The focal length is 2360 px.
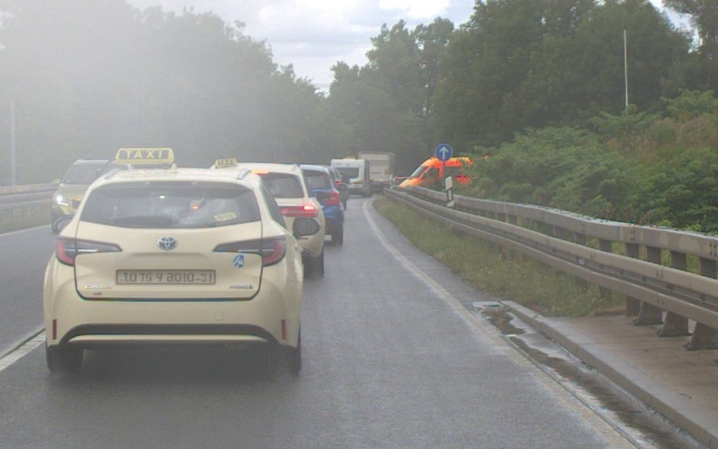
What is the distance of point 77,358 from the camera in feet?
50.4

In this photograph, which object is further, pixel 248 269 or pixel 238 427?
pixel 248 269

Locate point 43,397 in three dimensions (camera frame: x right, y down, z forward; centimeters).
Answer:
(-198, 108, 1481)

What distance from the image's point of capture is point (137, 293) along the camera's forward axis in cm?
1518

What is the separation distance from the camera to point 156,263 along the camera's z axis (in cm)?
1515

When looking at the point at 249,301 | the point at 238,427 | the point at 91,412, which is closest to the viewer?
the point at 238,427

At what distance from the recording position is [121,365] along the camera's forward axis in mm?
15620

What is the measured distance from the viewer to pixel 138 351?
15232 mm

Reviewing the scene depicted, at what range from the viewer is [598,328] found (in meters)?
19.8

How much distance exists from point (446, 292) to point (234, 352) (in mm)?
11613

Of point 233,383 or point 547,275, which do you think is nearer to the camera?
point 233,383

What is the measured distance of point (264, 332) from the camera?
15.2m

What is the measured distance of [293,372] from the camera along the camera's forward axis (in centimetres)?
1560

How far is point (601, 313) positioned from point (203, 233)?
7509 millimetres

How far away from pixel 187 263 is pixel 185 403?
1.01 metres

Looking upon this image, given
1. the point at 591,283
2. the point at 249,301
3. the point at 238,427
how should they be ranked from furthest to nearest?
the point at 591,283
the point at 249,301
the point at 238,427

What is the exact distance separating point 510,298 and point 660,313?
20.2 feet

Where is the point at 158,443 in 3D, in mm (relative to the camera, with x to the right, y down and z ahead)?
(-1051, 1139, 12392)

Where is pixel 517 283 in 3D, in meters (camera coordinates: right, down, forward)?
(1.87, 0.69, 27.96)

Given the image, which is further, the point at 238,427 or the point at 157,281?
the point at 157,281

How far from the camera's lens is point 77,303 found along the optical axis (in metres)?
15.2

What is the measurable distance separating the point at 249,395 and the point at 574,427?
2.72m

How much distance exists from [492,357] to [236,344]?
3534mm
